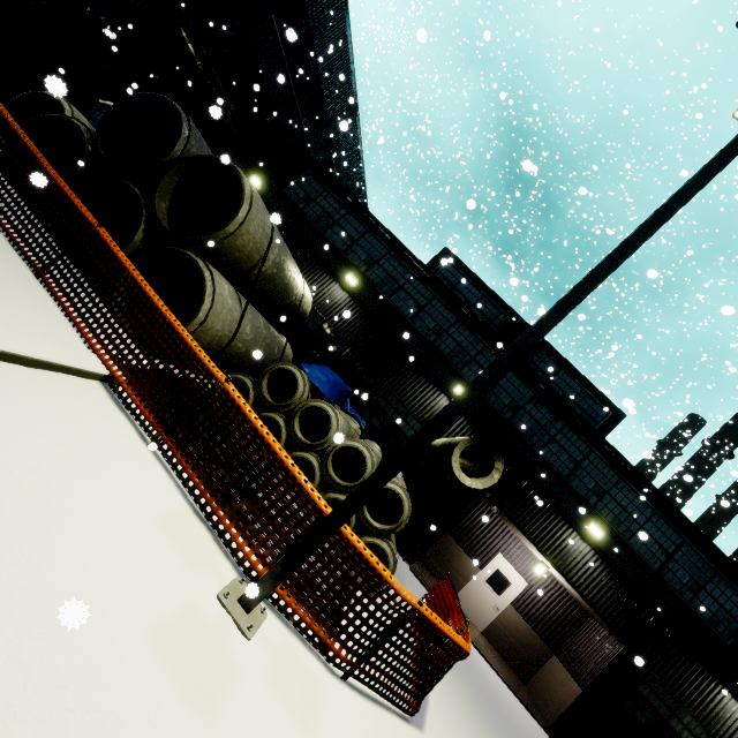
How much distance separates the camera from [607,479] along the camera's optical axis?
12.6 m

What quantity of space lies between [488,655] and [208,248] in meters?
14.1

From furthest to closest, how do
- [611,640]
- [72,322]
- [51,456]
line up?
[611,640], [72,322], [51,456]

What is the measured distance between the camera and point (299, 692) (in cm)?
358

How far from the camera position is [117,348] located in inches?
191

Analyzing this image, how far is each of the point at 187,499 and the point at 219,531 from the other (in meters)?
0.57

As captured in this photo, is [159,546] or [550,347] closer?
[159,546]

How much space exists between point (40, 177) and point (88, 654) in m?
3.81

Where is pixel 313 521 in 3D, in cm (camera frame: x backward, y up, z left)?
(-426, -176, 65)

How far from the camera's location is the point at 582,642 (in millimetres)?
12773

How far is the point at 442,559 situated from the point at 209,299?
12.7 m

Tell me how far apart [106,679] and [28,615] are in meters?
0.61

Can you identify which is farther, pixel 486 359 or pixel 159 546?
pixel 486 359

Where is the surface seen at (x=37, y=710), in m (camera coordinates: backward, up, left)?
(-1.94, -1.80, 1.74)

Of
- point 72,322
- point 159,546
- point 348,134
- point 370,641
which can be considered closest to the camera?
point 159,546

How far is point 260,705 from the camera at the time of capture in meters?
3.07

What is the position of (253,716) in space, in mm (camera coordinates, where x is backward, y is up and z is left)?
(-2934, -2764, 921)

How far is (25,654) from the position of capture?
206 cm

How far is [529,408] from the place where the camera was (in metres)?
13.2

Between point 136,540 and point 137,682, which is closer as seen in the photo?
point 137,682

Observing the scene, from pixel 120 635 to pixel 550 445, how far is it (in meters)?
13.2

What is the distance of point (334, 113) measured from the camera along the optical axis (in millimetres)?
23297

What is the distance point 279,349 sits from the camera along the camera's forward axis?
35.6 feet
